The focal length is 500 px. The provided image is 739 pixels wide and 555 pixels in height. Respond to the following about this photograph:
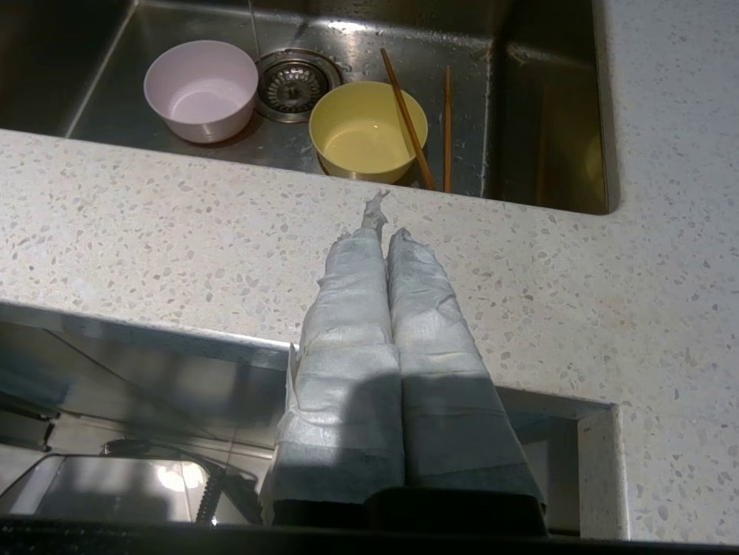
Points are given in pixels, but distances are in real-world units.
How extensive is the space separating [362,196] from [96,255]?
0.454 feet

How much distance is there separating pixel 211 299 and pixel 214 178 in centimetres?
7.0

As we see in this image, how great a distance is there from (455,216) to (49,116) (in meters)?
0.488

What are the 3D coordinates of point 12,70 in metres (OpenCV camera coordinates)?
(-0.352, -0.204, 0.461)

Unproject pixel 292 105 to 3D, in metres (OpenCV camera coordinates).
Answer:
(-0.090, -0.201, 0.574)

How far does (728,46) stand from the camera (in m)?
0.323

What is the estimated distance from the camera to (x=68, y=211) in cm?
24.6

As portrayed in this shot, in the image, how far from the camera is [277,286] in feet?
0.776

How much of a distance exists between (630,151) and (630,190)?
1.08 inches

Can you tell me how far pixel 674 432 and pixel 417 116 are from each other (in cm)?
38.9

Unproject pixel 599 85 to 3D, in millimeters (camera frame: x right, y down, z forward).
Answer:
(140, -117, 313)

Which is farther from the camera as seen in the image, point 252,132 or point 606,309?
point 252,132

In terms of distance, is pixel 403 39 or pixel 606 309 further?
pixel 403 39

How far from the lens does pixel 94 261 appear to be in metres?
0.235

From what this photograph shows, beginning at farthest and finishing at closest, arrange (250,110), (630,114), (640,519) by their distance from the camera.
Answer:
(250,110) → (630,114) → (640,519)

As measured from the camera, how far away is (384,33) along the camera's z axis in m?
0.623

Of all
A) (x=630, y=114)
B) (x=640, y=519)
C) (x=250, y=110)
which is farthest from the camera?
(x=250, y=110)

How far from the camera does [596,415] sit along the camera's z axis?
231 millimetres

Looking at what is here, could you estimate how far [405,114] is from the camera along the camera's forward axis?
0.522 meters

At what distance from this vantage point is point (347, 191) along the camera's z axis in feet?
0.863

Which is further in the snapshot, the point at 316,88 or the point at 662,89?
the point at 316,88

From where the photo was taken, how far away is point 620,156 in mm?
282

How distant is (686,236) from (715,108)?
0.095m
